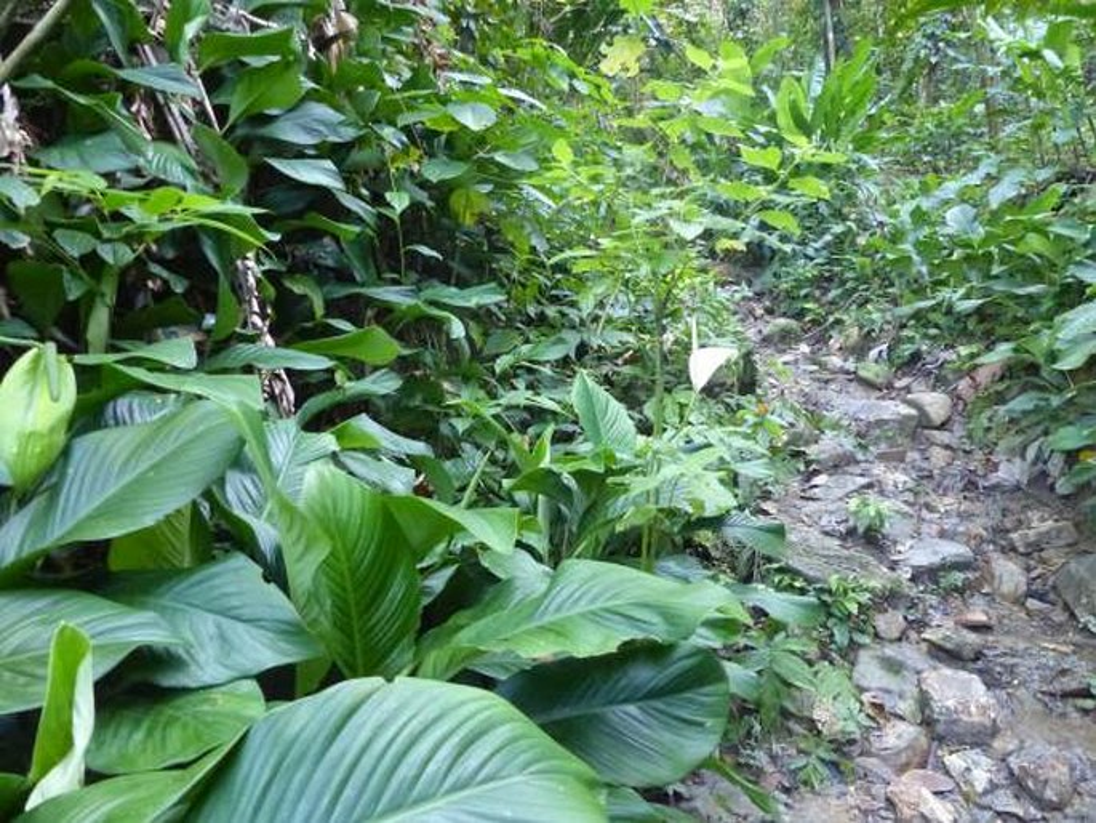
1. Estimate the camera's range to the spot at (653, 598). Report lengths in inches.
51.9 in
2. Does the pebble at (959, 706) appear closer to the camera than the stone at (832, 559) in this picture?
yes
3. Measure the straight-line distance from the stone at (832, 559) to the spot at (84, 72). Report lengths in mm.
1695 mm
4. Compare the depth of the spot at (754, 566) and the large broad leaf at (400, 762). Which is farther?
the spot at (754, 566)
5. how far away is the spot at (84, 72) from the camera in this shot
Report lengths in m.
1.641 m
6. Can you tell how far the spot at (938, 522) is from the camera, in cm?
250.4 cm
